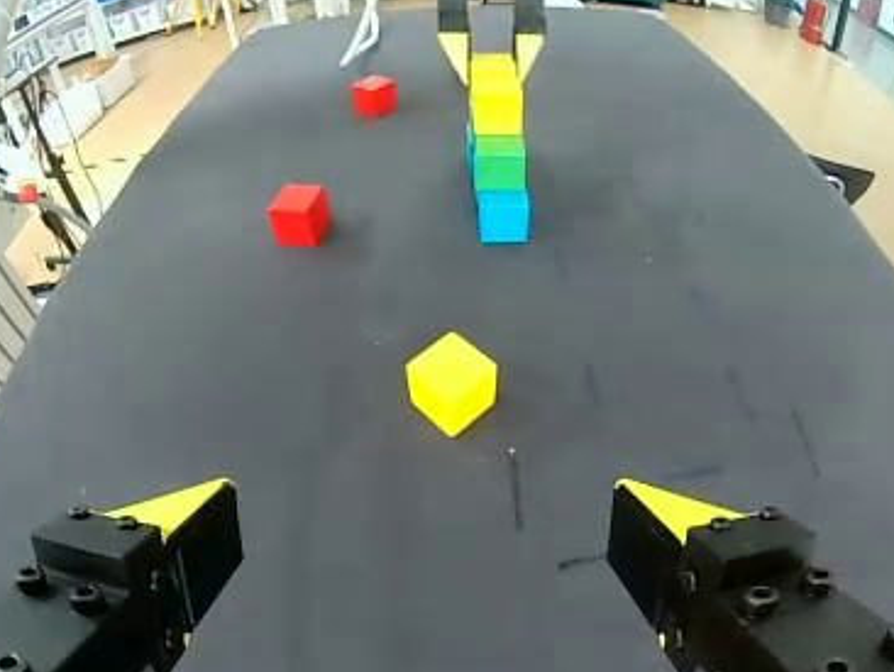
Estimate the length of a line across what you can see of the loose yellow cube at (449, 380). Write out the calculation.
True size ~ 4.2 cm
Opposite edges: (422, 353), (484, 415)
Size in the image = sqrt((484 - 422)**2 + (415 - 353)**2) = 88 px
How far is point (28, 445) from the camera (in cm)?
23.6
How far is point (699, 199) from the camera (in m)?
0.353
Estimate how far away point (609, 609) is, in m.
0.176
